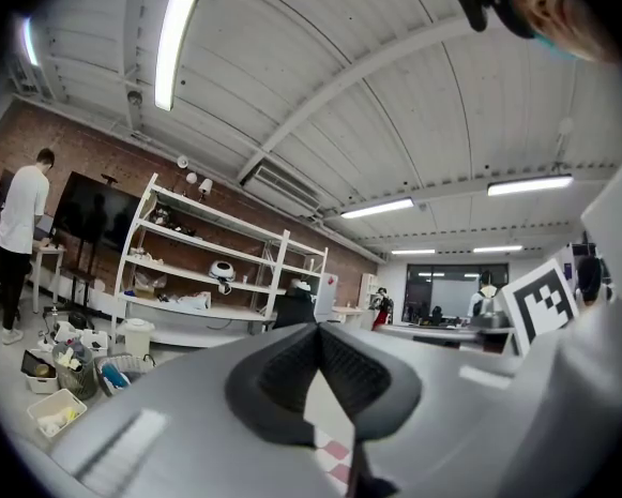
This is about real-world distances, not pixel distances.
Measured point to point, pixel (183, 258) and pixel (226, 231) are 0.8m apart.
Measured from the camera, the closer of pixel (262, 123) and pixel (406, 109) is pixel (406, 109).
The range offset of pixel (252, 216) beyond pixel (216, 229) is 0.4m.
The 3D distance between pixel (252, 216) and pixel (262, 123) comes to 1.6m.
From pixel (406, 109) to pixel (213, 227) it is 2.9m.
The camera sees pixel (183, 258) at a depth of 2.0m.
